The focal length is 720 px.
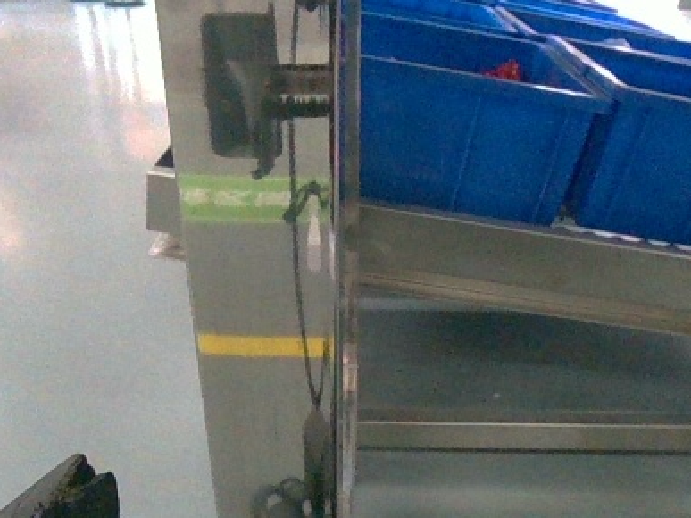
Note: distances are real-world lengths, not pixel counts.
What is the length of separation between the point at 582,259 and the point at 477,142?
0.602 feet

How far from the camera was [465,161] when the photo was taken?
0.844m

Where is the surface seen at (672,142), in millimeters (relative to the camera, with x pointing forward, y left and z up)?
(837, -372, 133)

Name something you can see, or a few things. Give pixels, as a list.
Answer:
- steel rack post [250, 325]

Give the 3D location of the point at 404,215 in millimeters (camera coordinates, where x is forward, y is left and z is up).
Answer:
(816, -65, 48)

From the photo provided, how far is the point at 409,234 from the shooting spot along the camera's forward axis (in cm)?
82.8

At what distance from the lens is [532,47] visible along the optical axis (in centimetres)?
109.3

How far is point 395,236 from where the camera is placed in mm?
830

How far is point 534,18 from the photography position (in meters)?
1.494

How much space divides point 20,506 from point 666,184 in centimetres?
89.4

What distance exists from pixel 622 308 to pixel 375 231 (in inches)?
12.41

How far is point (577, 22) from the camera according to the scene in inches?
59.94

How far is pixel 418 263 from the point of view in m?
0.846

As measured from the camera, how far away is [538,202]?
0.867m
